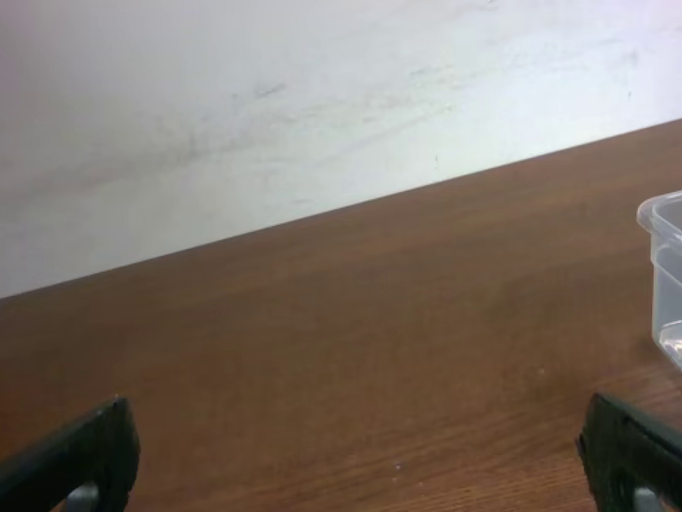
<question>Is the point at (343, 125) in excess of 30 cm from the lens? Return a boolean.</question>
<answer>true</answer>
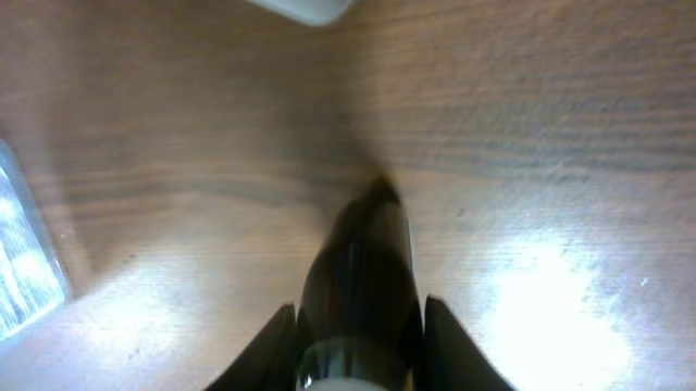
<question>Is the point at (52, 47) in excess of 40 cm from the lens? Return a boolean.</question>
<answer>false</answer>
